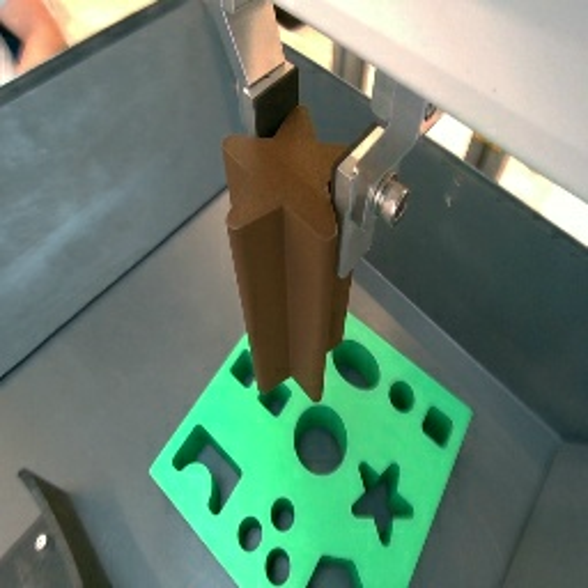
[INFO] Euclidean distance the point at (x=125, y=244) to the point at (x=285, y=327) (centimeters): 40.8
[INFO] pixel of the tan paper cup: not in frame
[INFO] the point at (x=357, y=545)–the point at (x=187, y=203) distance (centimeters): 41.0
